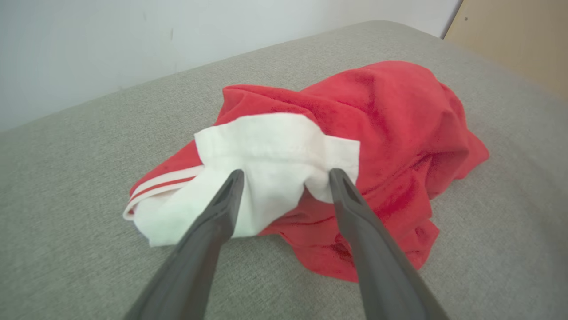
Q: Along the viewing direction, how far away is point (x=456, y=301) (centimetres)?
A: roughly 14.2 centimetres
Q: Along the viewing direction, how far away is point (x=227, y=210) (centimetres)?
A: roughly 8.4 centimetres
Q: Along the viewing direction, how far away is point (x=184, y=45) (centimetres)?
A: roughly 41.5 centimetres
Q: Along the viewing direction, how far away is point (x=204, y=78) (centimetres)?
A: roughly 27.0 centimetres
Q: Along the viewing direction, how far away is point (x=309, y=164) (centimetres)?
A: roughly 11.0 centimetres
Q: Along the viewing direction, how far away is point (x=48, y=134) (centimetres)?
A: roughly 19.1 centimetres
